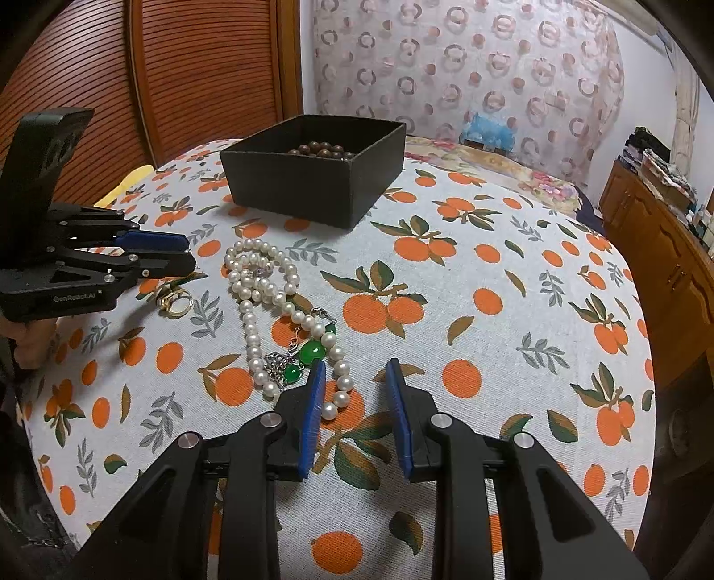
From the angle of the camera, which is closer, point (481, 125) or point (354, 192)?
point (354, 192)

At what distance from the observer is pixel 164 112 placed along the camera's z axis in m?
0.599

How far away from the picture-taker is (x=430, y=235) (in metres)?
0.200

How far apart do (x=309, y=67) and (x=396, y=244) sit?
7.795 feet

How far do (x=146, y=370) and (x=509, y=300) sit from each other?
0.762ft

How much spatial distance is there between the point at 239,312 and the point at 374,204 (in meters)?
0.144

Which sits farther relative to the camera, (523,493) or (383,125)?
(383,125)

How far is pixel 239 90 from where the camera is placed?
84.1cm

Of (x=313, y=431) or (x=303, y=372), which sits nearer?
(x=313, y=431)

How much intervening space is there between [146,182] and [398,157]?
1.301ft

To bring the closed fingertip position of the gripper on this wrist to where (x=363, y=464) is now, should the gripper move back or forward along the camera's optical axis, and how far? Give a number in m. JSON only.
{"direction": "back", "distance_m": 0.026}

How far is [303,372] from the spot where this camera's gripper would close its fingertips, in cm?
2.7

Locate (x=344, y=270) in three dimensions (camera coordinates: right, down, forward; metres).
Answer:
(-0.007, -0.020, 0.176)

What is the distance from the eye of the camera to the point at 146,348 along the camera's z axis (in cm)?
13.6

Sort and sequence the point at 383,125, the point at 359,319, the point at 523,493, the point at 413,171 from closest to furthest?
the point at 523,493, the point at 359,319, the point at 383,125, the point at 413,171

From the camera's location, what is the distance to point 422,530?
8.2cm

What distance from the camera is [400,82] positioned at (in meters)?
1.515

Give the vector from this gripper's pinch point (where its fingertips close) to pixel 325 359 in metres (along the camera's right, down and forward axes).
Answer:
(-0.016, -0.007, 0.007)

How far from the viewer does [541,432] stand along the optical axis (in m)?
0.104

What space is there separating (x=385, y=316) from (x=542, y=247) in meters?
0.163

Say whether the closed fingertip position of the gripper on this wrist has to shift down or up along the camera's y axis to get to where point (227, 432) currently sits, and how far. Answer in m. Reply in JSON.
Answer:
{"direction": "down", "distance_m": 0.026}

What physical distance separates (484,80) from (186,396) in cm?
215.4

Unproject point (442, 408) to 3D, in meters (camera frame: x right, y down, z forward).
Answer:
(0.041, 0.050, 0.118)

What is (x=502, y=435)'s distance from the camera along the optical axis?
107mm

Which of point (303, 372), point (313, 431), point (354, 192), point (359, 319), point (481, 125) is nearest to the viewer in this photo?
point (313, 431)

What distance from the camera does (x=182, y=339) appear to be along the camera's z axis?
0.466 ft

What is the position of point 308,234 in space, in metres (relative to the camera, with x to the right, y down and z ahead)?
(-0.036, -0.050, 0.201)
